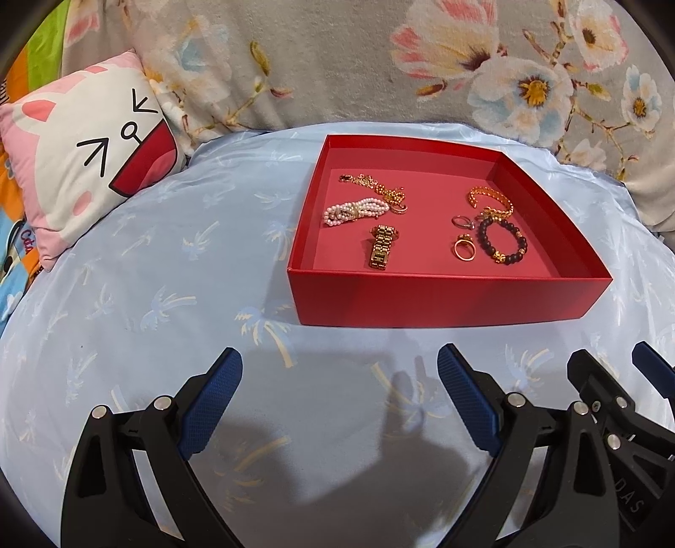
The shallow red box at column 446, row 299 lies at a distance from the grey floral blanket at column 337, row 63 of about 404 mm.
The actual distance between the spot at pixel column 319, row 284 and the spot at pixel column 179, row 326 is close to 111 mm.
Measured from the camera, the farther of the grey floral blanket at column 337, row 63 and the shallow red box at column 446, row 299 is the grey floral blanket.
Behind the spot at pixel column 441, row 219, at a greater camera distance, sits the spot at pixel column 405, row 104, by 127 mm.
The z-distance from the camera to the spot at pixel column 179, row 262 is 205 mm.
